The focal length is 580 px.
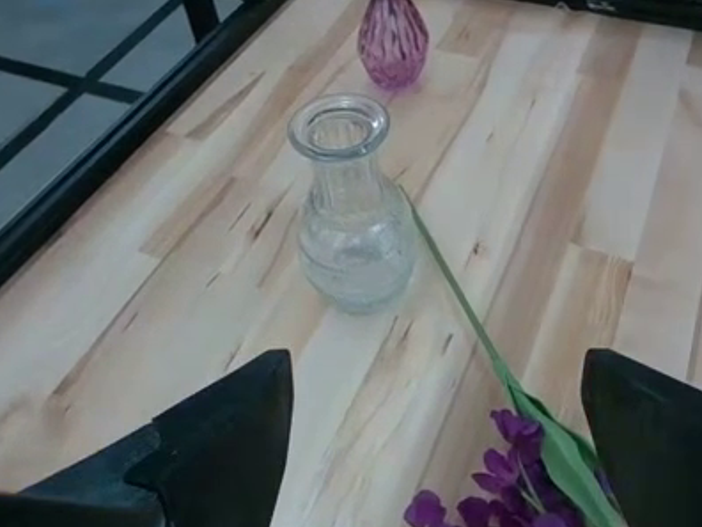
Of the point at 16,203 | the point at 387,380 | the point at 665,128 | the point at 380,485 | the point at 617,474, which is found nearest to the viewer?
the point at 617,474

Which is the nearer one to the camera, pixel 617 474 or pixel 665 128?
pixel 617 474

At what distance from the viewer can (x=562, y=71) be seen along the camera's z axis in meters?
0.506

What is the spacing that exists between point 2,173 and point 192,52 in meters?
1.654

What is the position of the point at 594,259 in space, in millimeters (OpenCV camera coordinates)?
(166, -2, 380)

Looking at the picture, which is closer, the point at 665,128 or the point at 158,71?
the point at 665,128

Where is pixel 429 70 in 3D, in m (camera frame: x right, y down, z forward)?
(0.073, -0.177, 0.527)

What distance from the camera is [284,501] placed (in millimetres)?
307

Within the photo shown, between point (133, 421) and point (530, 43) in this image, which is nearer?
point (133, 421)

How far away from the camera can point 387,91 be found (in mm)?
515

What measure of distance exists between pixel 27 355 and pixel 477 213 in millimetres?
320

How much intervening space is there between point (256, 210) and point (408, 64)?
0.588ft

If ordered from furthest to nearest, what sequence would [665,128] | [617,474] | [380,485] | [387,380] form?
[665,128] → [387,380] → [380,485] → [617,474]

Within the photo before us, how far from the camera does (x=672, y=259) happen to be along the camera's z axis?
37.3 centimetres

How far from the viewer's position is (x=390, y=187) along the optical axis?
1.076 ft

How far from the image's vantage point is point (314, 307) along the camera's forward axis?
382mm

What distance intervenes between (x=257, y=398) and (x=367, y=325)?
11.24 inches

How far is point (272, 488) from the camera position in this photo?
0.093m

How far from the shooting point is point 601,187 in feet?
1.373

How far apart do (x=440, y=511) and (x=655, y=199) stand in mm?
282

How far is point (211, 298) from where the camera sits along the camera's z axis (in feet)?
1.299

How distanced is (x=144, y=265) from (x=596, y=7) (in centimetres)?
48.2

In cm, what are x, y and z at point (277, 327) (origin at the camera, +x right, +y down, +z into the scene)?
(-4.7, 4.2, 37.6)
